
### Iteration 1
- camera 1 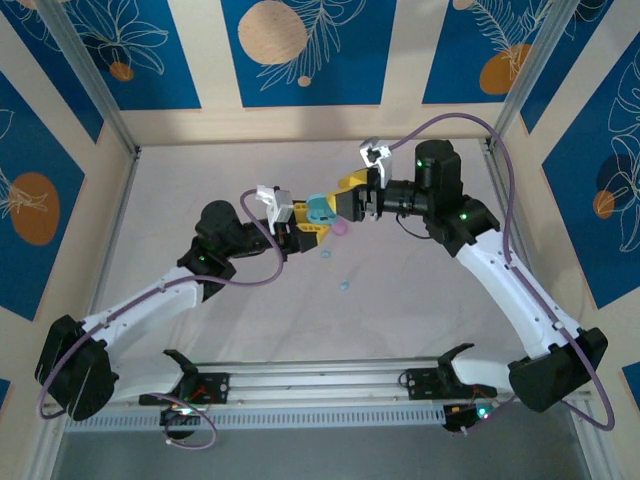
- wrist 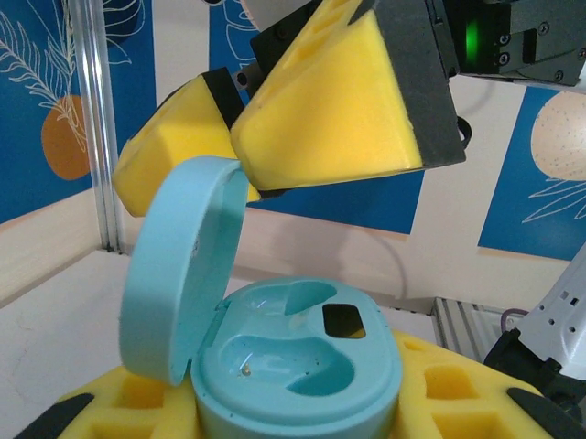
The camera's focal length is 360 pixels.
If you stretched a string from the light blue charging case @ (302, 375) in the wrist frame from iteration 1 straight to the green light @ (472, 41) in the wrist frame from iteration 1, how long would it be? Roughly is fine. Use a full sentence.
The distance separating the light blue charging case @ (302, 375) in the wrist frame from iteration 1 and the green light @ (472, 41) in the wrist frame from iteration 1 is roughly 8 in.

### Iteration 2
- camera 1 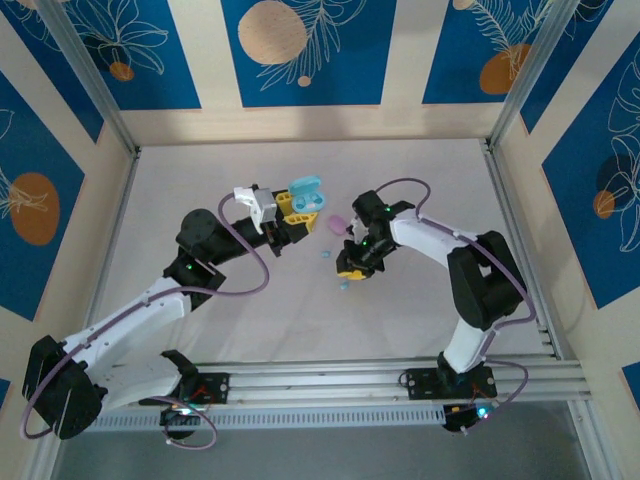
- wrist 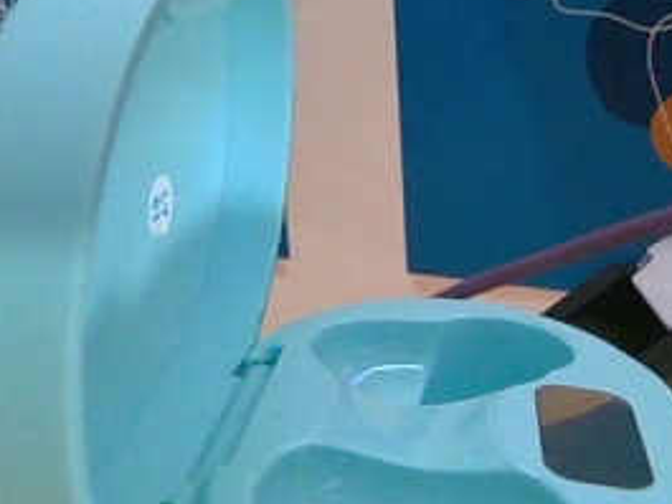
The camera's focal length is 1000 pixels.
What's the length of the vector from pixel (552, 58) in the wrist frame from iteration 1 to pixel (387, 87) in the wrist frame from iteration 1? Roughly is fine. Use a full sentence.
Going straight from pixel (552, 58) in the wrist frame from iteration 1 to pixel (387, 87) in the wrist frame from iteration 1 covers 7 in.
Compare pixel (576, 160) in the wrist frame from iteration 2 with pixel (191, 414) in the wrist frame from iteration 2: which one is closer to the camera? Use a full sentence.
Comparing pixel (576, 160) in the wrist frame from iteration 2 and pixel (191, 414) in the wrist frame from iteration 2, the smaller distance from the camera belongs to pixel (191, 414) in the wrist frame from iteration 2.
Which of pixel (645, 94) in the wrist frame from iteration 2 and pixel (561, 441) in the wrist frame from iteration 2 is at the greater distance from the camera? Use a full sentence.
Between pixel (645, 94) in the wrist frame from iteration 2 and pixel (561, 441) in the wrist frame from iteration 2, the object deeper in the scene is pixel (645, 94) in the wrist frame from iteration 2.
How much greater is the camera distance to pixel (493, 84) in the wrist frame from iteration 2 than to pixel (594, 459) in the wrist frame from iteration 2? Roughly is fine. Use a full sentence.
Pixel (493, 84) in the wrist frame from iteration 2 is farther from the camera than pixel (594, 459) in the wrist frame from iteration 2 by 26 in.
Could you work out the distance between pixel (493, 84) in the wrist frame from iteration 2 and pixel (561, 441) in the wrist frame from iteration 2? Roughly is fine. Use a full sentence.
Taking depth into account, pixel (493, 84) in the wrist frame from iteration 2 and pixel (561, 441) in the wrist frame from iteration 2 are 27 in apart.
